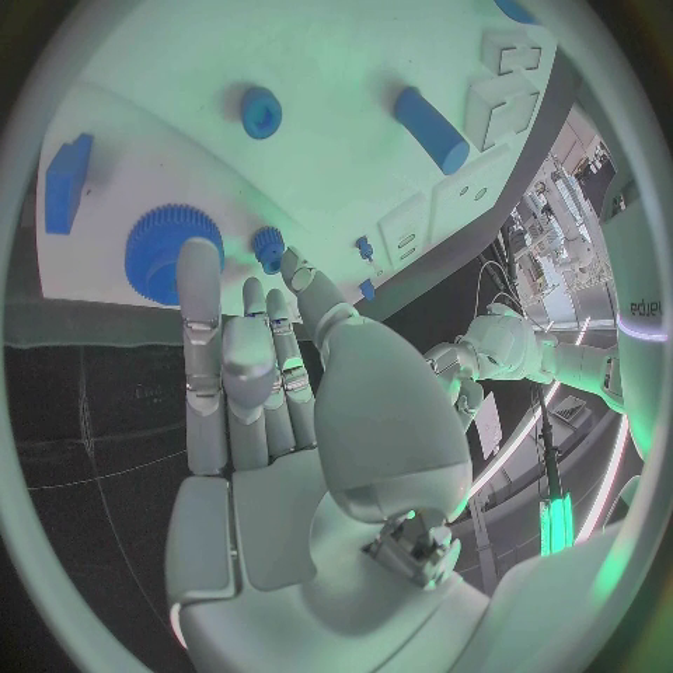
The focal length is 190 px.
Query: Any small blue gear in view?
Result: yes
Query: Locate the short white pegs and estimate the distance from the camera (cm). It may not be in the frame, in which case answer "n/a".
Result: n/a
